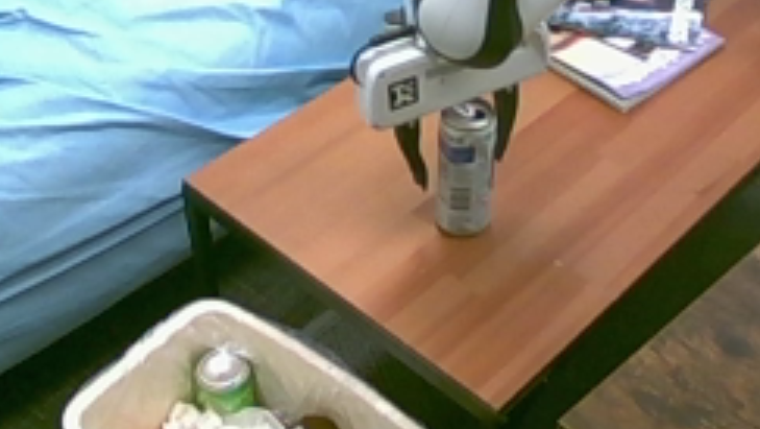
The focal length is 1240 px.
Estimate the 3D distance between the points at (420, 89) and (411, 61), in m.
0.04
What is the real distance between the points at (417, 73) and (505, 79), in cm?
9.9
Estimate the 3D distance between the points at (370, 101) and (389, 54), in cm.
4.8
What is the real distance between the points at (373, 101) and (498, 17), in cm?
22.5
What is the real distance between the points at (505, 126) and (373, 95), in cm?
16.9
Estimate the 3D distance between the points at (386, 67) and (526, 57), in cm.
15.3
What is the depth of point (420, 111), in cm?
119.0
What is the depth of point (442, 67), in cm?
118.0
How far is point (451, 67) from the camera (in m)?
1.19
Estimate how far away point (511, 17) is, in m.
0.98
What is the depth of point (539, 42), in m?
1.21
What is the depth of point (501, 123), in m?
1.26
